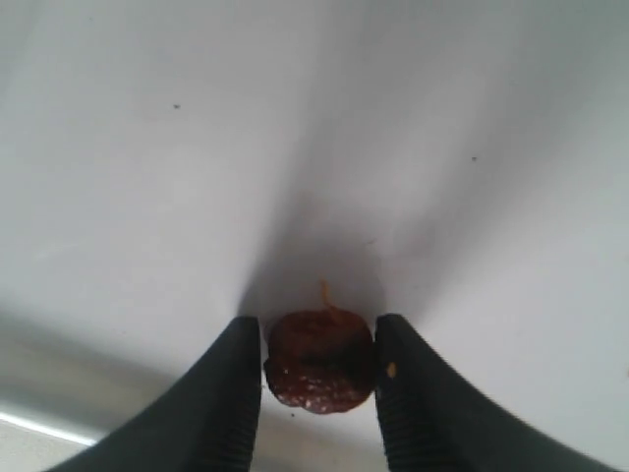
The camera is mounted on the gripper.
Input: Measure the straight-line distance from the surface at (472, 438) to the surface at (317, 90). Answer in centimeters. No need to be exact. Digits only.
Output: 8
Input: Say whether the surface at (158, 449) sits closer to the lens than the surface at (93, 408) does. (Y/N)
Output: Y
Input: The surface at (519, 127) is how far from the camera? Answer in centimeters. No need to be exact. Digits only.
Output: 12
